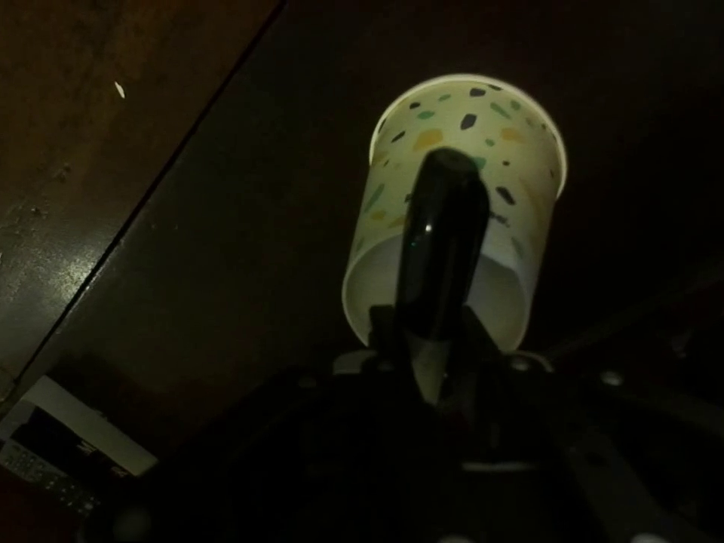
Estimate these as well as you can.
* **camera-to-pen near (443, 234) distance:** 142 mm
* **camera-to-spot at (19, 351) distance:** 467 mm
* **z offset the spot at (164, 188) from the spot at (648, 83):** 94 mm
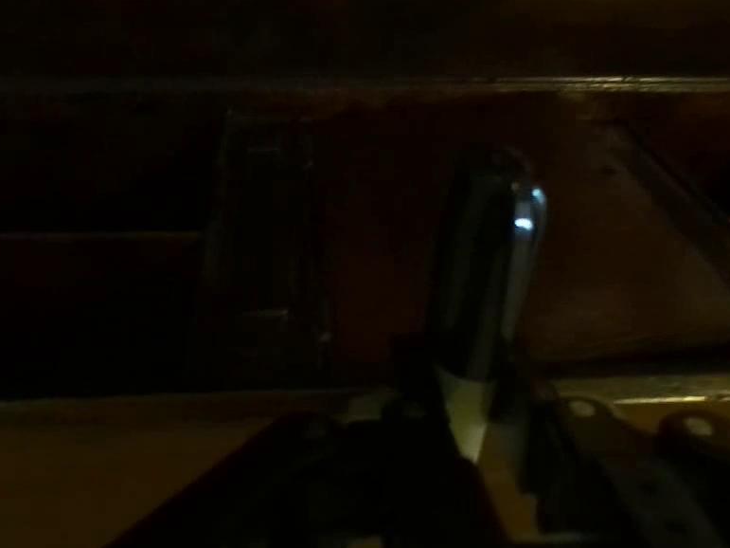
* **camera-to-spot at (537, 358) distance:** 240 mm
* **camera-to-spot at (549, 542) distance:** 96 mm
* **z offset the spot at (680, 177) from the pen near (478, 303):** 224 mm
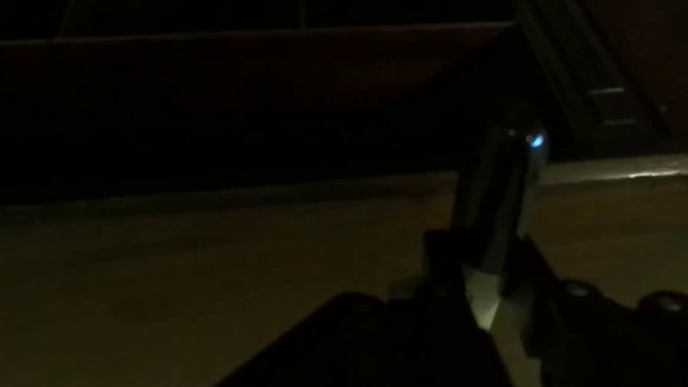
* **camera-to-spot at (133, 230) distance:** 206 mm
* **camera-to-pen near (498, 190) distance:** 134 mm
* **z offset the spot at (278, 306) from the spot at (578, 198):** 45 mm
